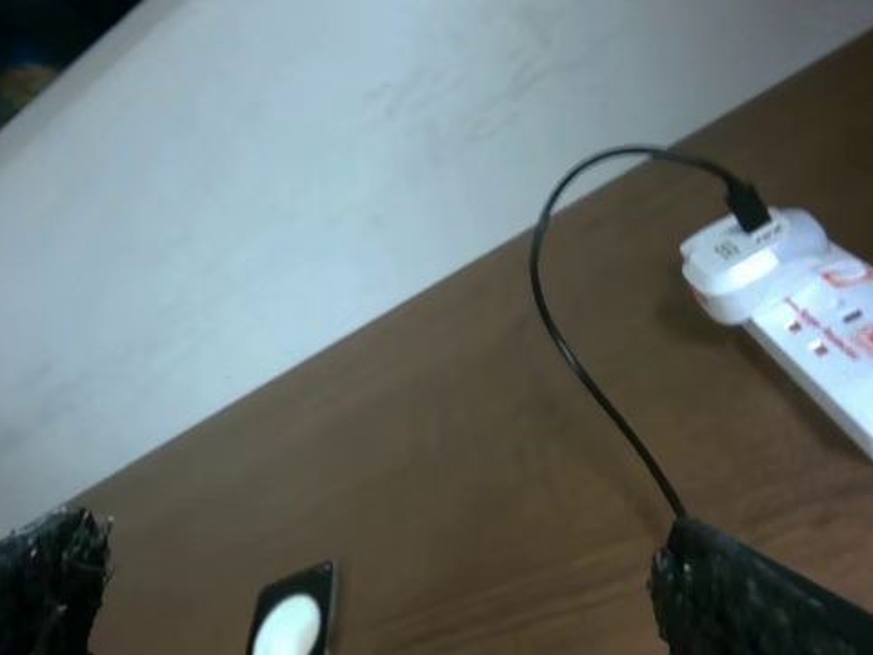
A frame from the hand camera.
is the gripper right of the white power strip
A: No
B: Yes

A

What distance along the pointing axis separates the jaws from the white power strip?
A: 1.5 inches
B: 3.3 inches
C: 0.7 inches
D: 7.2 inches

D

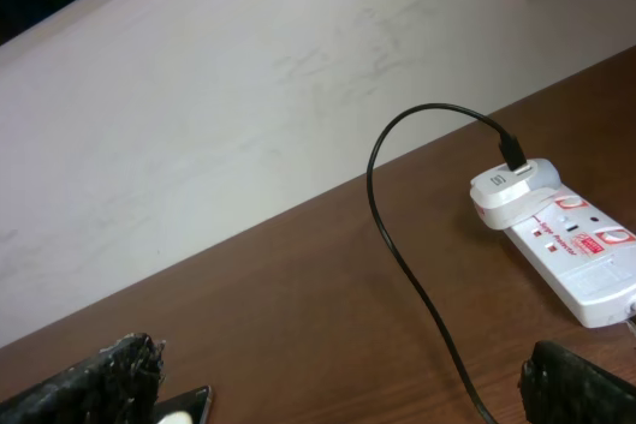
is the gripper right of the white plug located at (510,192)
A: No
B: Yes

A

What distance along the pointing axis separates the jaws from the white plug located at (510,192)?
A: 19.1 inches
B: 9.0 inches

B

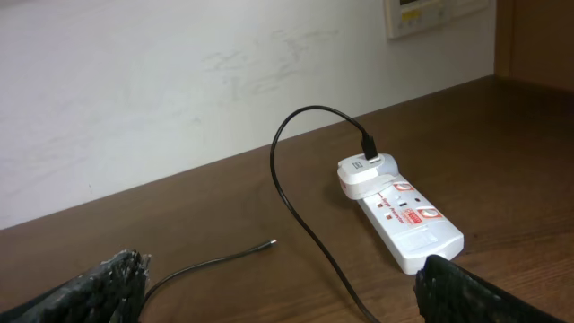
is the gripper right of the white power strip located at (419,234)
A: No
B: Yes

A

What distance along the pointing axis separates the jaws from the white power strip located at (419,234)?
A: 2.2 inches
B: 3.7 inches
C: 6.2 inches

C

